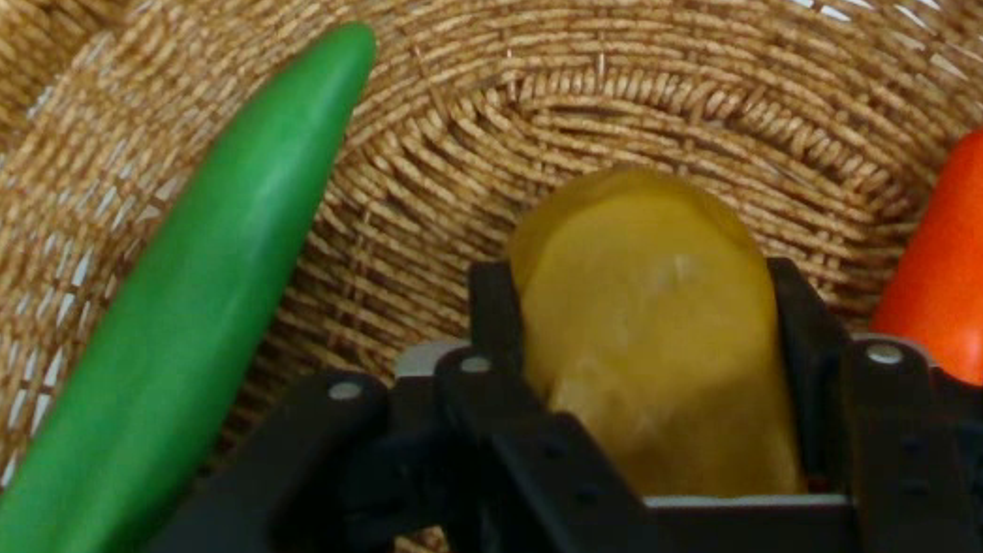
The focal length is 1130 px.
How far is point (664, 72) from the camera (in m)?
0.238
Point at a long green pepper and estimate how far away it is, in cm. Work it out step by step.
Position in the image: (205, 328)
Edge pixels: (109, 310), (239, 386)
Size in pixels = sqrt((239 - 109)^2 + (386 - 310)^2) = 151 px
Real size ≈ 2.9 cm
Distance = focal length * real size / size in pixels = 1130 * 2.9 / 151 = 21.7 cm
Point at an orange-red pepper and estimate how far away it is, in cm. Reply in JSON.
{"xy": [965, 252], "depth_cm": 20.4}
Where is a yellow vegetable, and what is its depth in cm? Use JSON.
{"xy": [656, 328], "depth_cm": 16.7}
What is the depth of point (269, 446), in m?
0.130
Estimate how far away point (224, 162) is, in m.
0.227
